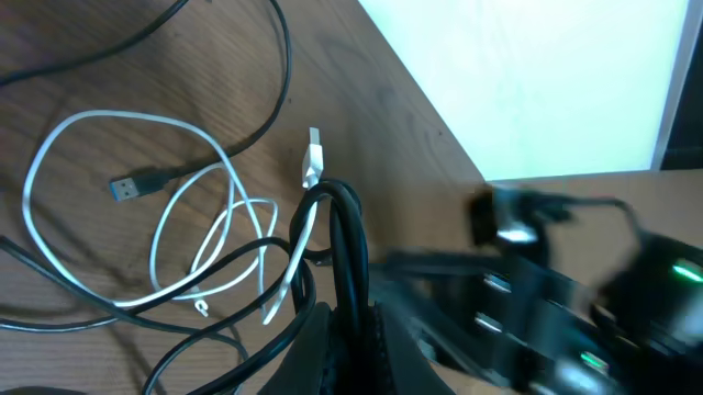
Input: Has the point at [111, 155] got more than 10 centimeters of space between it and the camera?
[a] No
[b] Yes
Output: [b]
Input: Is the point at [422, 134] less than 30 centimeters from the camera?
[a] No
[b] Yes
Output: [a]
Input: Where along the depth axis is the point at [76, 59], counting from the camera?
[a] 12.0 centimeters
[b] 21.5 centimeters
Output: [b]
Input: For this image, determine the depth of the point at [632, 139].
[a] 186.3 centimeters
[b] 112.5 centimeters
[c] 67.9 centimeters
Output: [c]
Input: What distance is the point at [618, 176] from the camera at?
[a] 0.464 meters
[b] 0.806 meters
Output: [b]
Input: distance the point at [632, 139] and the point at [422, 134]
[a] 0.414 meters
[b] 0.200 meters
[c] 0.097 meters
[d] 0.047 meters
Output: [a]
